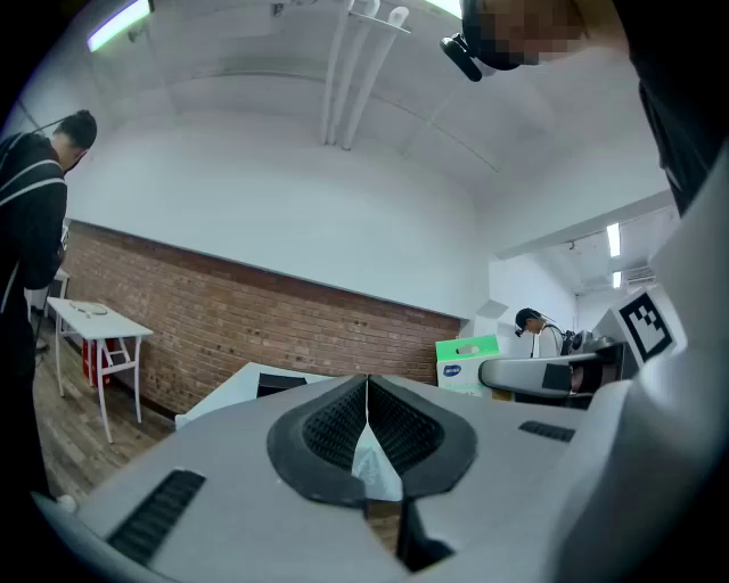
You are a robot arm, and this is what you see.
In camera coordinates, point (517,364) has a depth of 10.8 centimeters.
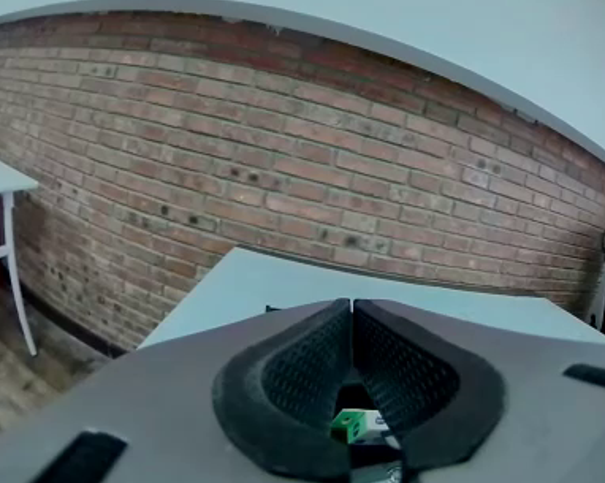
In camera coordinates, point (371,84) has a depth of 57.3 centimeters.
